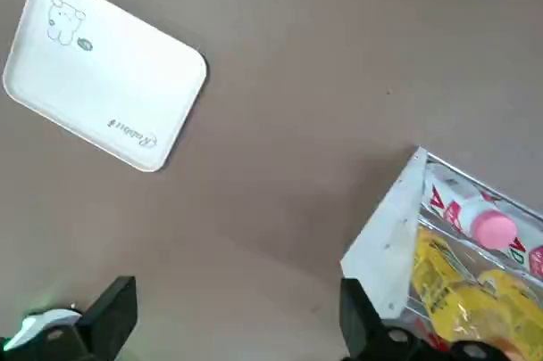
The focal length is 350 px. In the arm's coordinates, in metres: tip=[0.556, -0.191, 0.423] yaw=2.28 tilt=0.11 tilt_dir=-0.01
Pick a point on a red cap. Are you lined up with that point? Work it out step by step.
Red cap: pixel (494, 230)
Where the gripper would land: (277, 147)
Offset right in the image ≈ 0.238 m
Offset up in the image ≈ -0.057 m
Image right, in the arm's axes = (cos(yaw), sin(yaw)) = (cos(2.28), sin(2.28)) = (-0.651, 0.759)
Image up, in the arm's axes = (-sin(yaw), cos(yaw)) = (-0.759, -0.651)
Move = offset right × image right + offset up × image up = 0.238 × (-0.651, 0.759) + (-0.057) × (-0.759, -0.651) = (-0.112, 0.218) m
Target = tip + move = (0.556, -0.191) + (-0.112, 0.218) = (0.444, 0.027) m
Distance to move = √((-0.112)² + 0.218²) = 0.245 m
Lined up (within 0.02 m)? 0.245 ≥ 0.02, so no
